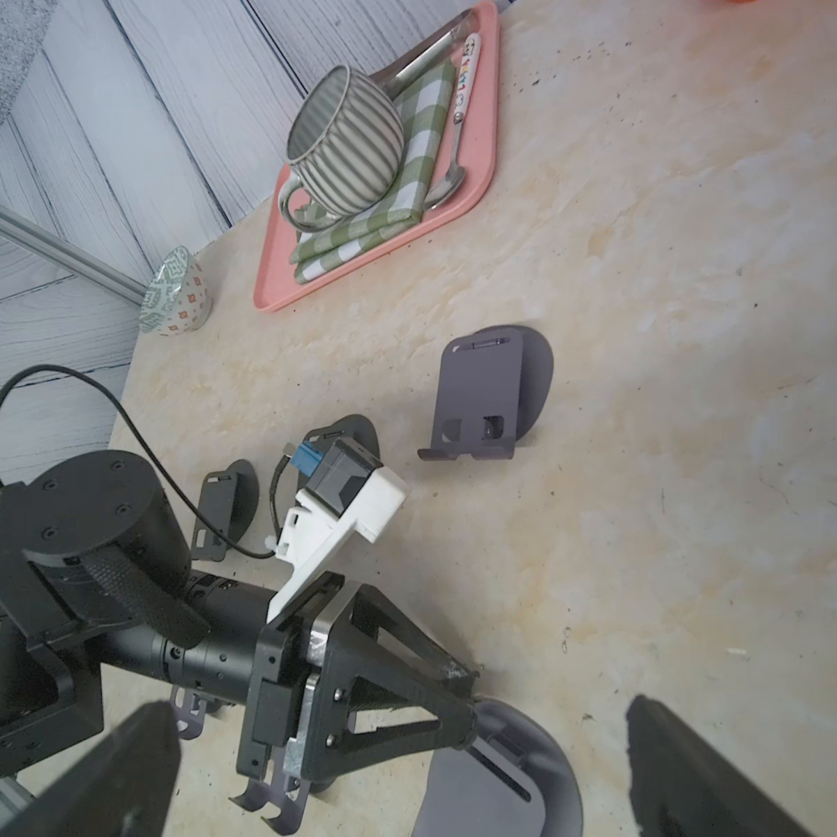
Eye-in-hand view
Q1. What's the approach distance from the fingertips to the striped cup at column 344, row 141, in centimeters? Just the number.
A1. 38

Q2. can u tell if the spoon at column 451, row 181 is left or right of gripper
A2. right

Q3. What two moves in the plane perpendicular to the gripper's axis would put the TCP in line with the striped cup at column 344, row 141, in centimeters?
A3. left 5 / up 12

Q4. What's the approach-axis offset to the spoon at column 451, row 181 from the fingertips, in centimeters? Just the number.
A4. 36

